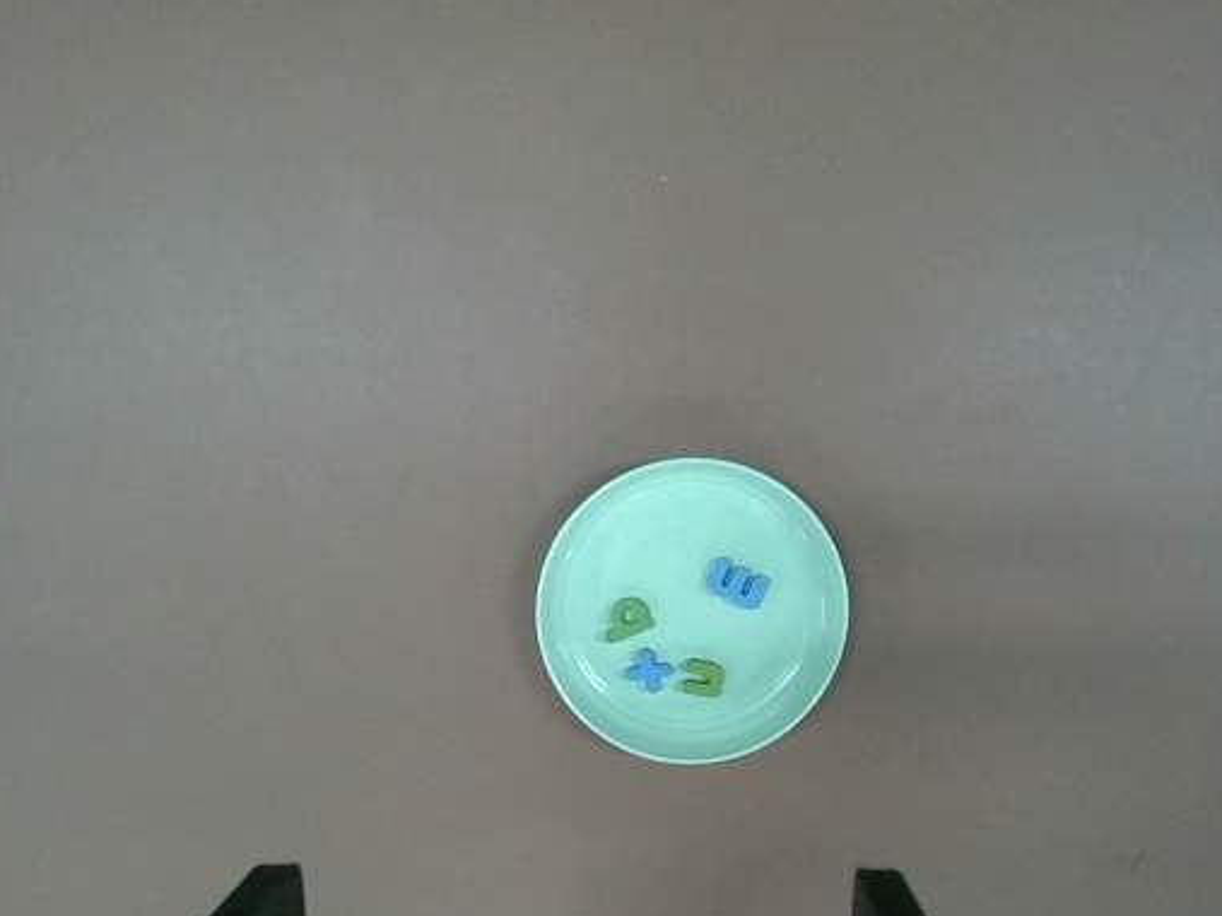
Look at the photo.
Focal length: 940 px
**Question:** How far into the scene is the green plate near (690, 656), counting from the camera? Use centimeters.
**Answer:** About 62.4 centimeters from the camera.

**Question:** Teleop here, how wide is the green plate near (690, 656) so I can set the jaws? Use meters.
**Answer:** Just about 0.199 meters.

